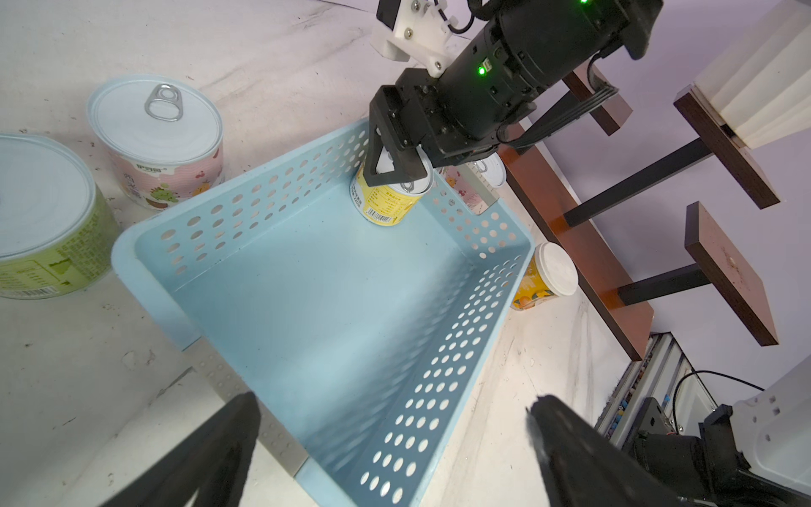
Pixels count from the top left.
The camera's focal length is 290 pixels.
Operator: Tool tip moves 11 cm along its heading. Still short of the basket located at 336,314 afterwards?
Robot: Yes.
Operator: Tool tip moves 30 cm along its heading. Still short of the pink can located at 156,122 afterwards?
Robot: No.
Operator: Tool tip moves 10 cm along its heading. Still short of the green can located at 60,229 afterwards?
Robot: No.
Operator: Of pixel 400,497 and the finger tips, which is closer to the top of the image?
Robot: The finger tips are closer to the top edge than pixel 400,497.
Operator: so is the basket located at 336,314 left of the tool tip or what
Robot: Yes.
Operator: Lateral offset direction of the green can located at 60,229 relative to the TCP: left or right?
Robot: To bring the tool in line with the green can located at 60,229, nudge it left.
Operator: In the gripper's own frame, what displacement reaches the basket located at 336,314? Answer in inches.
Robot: The fingertips will meet the basket located at 336,314 after a gripper-frame move of 2.3 in to the left, 3.2 in down and 5.9 in forward.
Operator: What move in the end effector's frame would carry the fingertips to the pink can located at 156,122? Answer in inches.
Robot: Measured from the fingertips in the gripper's frame, the pink can located at 156,122 lies 6.7 in to the left, 2.9 in up and 6.0 in forward.
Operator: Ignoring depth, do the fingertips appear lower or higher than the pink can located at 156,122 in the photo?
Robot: The fingertips are lower in the photo.
